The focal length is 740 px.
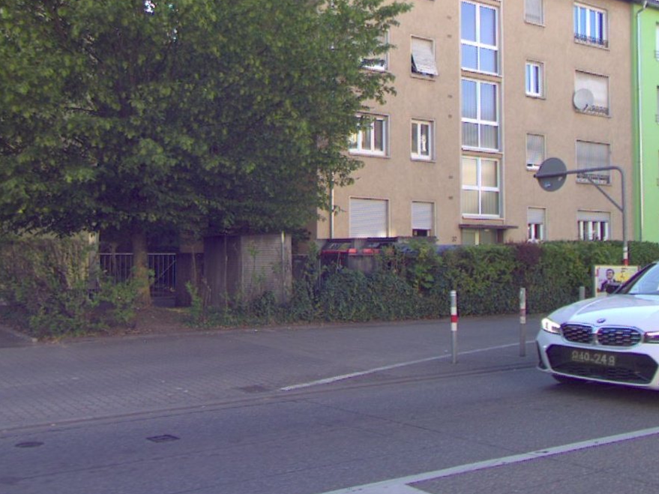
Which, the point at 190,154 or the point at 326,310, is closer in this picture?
the point at 190,154

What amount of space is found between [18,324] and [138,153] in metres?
3.71

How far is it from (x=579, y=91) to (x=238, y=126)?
72.0 ft

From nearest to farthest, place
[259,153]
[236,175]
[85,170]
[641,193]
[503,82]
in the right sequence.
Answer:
[85,170]
[259,153]
[236,175]
[503,82]
[641,193]

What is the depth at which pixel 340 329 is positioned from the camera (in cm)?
1260

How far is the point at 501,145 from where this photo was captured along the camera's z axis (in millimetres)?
28945

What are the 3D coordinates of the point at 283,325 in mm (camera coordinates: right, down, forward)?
(-814, 1291, 12691)

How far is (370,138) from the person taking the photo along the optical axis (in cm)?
2683

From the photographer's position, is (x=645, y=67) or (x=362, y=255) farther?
(x=645, y=67)

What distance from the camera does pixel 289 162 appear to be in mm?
12335

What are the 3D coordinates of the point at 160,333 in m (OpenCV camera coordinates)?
(-2.66, 1.31, 11.40)

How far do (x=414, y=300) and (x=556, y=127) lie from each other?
17.8m

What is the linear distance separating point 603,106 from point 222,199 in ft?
81.7

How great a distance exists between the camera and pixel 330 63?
11593mm

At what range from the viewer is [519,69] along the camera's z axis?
2963 cm

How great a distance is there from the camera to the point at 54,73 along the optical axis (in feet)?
33.1

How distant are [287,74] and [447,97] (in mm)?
16766

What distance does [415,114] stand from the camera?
26371 millimetres

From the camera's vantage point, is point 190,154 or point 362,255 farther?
point 362,255

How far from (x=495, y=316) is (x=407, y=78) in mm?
12202

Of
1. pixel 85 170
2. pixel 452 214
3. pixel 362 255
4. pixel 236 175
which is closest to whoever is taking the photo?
pixel 85 170

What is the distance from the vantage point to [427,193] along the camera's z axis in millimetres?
26488

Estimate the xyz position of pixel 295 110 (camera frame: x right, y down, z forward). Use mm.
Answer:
(-629, -2312, 13038)
